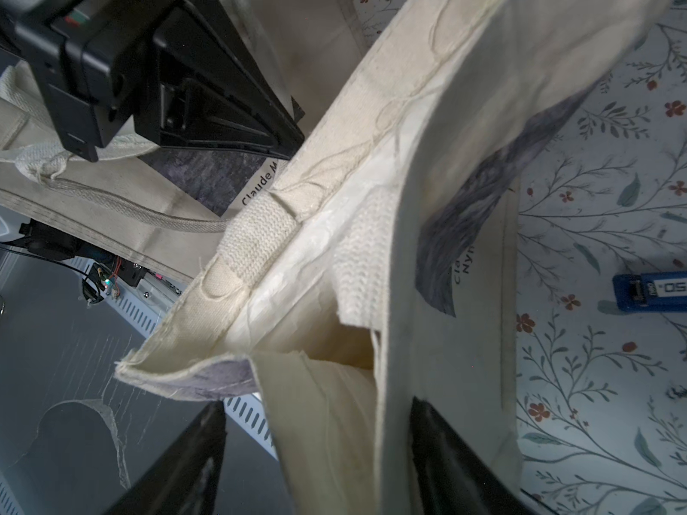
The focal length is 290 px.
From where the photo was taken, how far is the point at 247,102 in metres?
0.14

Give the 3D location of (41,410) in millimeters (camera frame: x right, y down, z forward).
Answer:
(-539, 254, 475)

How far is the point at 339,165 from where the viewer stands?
12.6cm

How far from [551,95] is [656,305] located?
0.25 meters

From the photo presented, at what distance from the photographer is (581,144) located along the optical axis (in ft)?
1.10

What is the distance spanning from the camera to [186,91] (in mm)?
135

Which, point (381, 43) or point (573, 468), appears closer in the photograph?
point (381, 43)

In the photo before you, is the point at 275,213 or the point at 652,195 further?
the point at 652,195

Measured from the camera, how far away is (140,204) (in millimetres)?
286

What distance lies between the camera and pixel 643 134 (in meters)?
0.32

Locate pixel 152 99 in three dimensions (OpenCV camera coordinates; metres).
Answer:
(-0.094, -0.072, 0.134)

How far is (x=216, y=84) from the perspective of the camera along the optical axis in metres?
0.13

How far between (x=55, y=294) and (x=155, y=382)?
0.65 meters

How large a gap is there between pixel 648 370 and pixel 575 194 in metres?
0.17

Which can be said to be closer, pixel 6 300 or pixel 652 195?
pixel 652 195

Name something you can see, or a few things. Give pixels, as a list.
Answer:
- small blue lead case (675, 289)

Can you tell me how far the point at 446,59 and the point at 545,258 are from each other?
286mm

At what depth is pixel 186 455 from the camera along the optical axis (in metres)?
0.07
